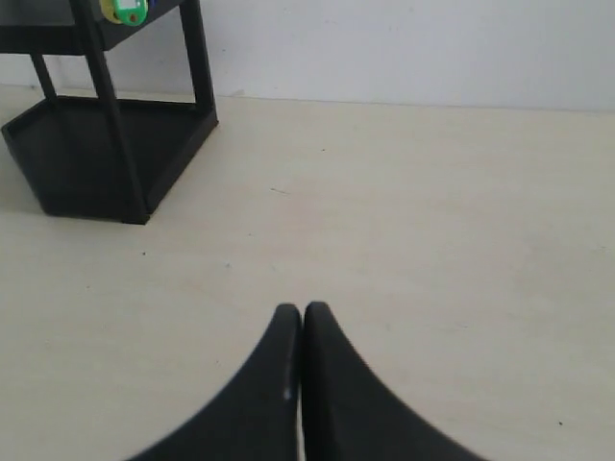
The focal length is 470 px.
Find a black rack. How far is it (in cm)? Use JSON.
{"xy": [101, 157], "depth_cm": 53.4}
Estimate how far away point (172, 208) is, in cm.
47.1
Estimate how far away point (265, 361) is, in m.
0.086
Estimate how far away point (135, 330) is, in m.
0.346
